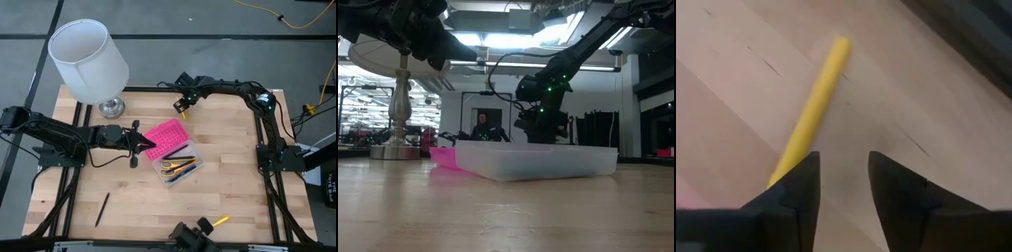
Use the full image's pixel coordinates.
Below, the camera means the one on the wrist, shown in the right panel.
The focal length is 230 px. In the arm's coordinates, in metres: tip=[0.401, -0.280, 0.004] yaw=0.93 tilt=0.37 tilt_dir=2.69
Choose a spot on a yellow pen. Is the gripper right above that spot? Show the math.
Yellow pen: pixel (809, 111)
Going straight down, the gripper lands at: (841, 161)
Error right in the picture ≈ -0.017 m
Error up in the picture ≈ 0.026 m
Picture right, in the arm's axes = (cos(yaw), sin(yaw)) = (cos(0.93), sin(0.93)) = (0.598, 0.802)
Picture up, in the arm's axes = (-sin(yaw), cos(yaw)) = (-0.802, 0.598)
Move = error right × picture right + error up × picture up = -0.017 × (0.598, 0.802) + 0.026 × (-0.802, 0.598) = (-0.031, 0.002) m
Goal = tip + move = (0.401, -0.280) + (-0.031, 0.002) = (0.370, -0.278) m
Distance to move = √((-0.031)² + 0.002²) = 0.031 m
Lined up (within 0.02 m)? 0.031 ≥ 0.02, so no
